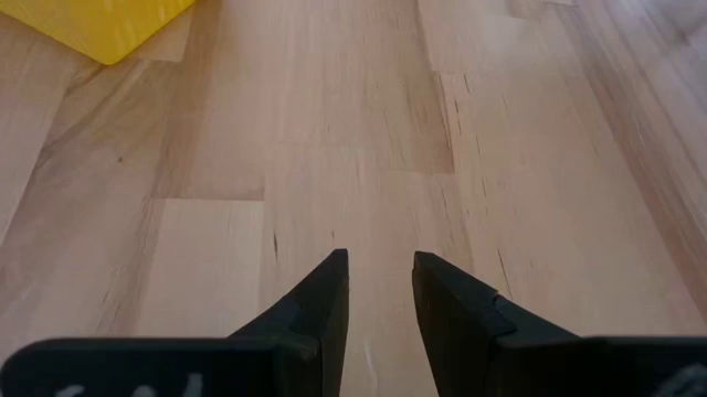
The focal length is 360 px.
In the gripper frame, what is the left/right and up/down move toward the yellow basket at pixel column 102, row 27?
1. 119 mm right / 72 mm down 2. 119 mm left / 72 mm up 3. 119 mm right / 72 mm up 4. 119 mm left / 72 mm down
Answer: 2
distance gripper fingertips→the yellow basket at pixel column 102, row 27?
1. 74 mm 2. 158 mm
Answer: 2
